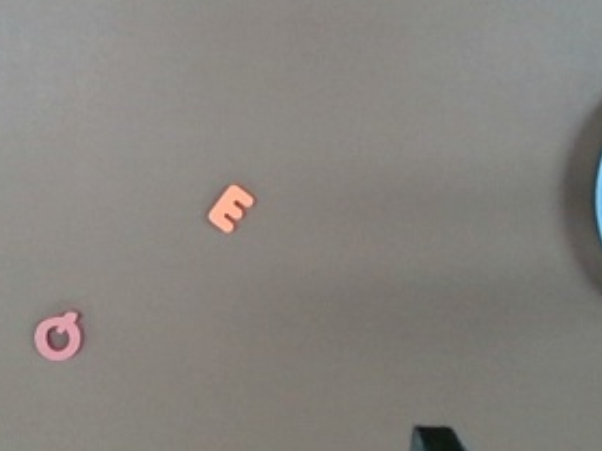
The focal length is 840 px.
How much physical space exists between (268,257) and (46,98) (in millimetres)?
198

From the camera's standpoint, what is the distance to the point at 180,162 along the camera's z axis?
0.600 metres

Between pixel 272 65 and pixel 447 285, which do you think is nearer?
pixel 272 65

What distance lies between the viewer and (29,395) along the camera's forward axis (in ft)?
2.008

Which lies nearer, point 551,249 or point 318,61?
point 318,61

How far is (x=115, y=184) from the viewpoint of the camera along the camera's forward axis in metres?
0.597

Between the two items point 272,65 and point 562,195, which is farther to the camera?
point 562,195

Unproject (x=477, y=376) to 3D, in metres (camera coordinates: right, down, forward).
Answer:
(0.130, 0.111, 0.652)

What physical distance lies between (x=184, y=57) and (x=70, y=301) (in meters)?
0.196

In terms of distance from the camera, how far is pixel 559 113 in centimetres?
63.0

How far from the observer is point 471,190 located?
2.069 feet

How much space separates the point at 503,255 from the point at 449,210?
53 mm

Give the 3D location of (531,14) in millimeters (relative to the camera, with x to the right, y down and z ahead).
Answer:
(168, -155, 617)

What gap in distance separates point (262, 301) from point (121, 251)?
0.109 metres

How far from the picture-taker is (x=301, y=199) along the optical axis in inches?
24.23

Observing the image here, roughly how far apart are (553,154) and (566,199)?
0.035 metres

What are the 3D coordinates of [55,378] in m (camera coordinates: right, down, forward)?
(-0.181, 0.113, 0.613)

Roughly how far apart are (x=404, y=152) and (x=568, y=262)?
0.149 metres

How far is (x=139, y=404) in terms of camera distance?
0.623 metres

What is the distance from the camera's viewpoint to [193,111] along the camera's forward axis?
0.596 m

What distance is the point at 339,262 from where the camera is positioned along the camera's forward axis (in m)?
0.626
